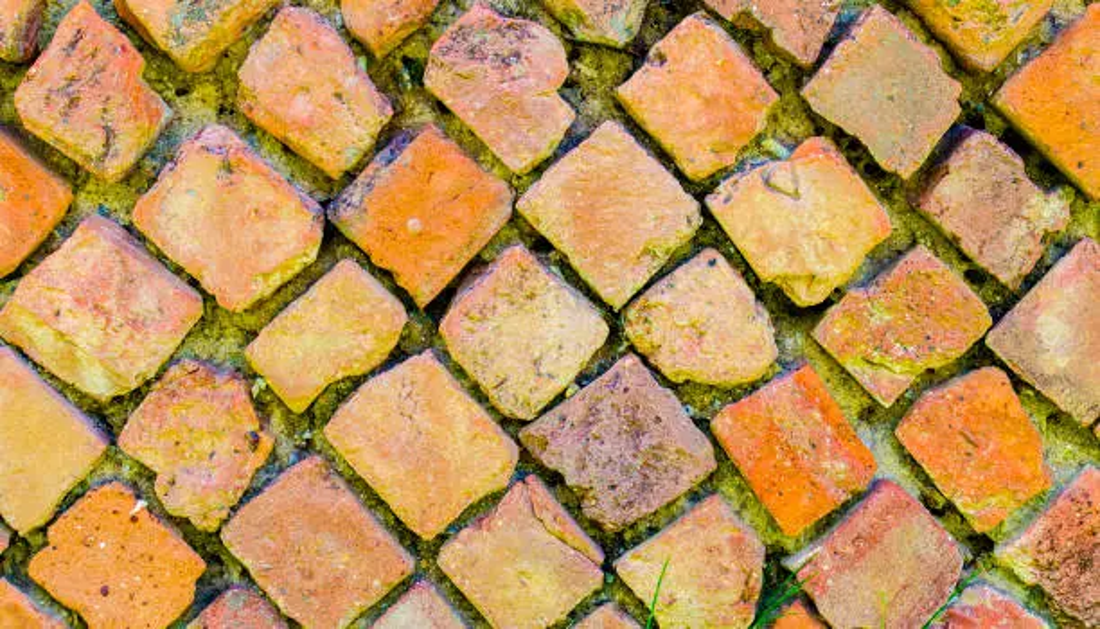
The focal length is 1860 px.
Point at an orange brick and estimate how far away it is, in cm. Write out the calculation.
Position in the image: (423, 444)
Opposite edges: (354, 392), (489, 493)
Span in pixels = sqrt((489 - 354)^2 + (493 - 392)^2) = 169 px
Physical span ≈ 8.5 cm
Distance from the camera = focal length * physical span / span in pixels = 1860 * 8.5 / 169 = 93.6 cm
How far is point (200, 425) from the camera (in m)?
0.937
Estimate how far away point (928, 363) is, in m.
0.970
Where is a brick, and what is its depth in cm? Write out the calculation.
Position in the image: (622, 446)
Opposite edges: (527, 426), (714, 466)
Span in pixels = sqrt((714 - 527)^2 + (466 - 426)^2) = 191 px
Physical span ≈ 9.8 cm
Distance from the camera = focal length * physical span / span in pixels = 1860 * 9.8 / 191 = 95.4 cm
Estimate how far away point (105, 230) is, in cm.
93.1
